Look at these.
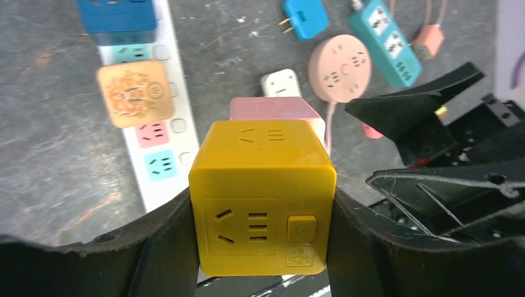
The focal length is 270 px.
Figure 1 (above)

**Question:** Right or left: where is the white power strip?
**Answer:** left

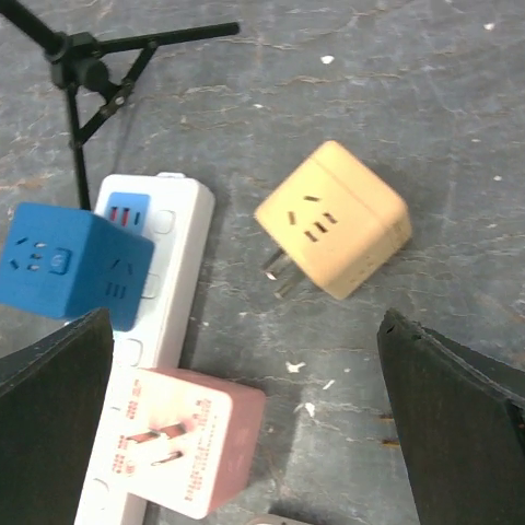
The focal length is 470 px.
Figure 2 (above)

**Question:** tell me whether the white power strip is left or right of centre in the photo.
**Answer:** left

